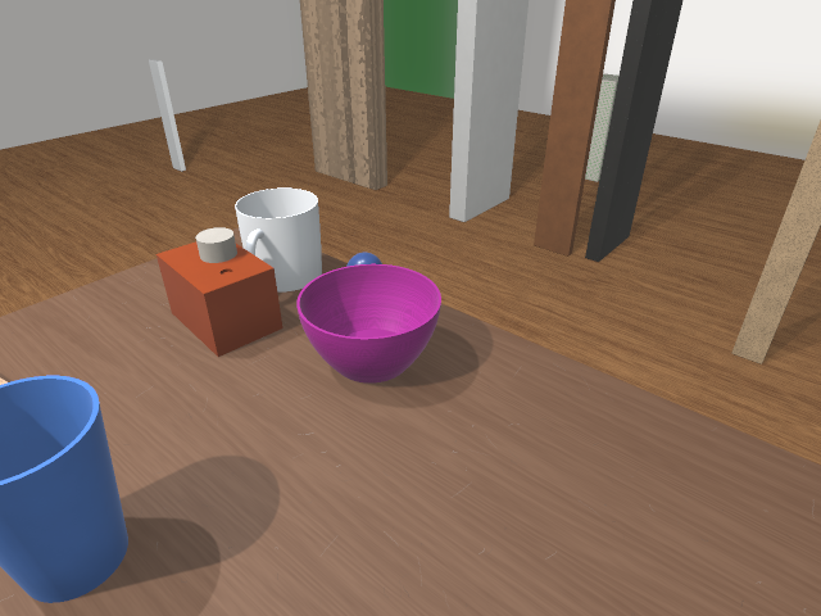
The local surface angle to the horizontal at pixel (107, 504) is 84 deg.
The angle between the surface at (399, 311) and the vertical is 27 deg.
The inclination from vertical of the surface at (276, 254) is 2 deg.
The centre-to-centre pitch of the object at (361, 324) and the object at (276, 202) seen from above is 7.9 in.
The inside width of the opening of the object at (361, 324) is 4.8 in.
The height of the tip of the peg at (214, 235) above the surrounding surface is 0.8 in.
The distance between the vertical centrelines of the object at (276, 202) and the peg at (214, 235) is 3.9 in.
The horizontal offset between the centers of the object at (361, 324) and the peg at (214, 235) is 6.9 in.
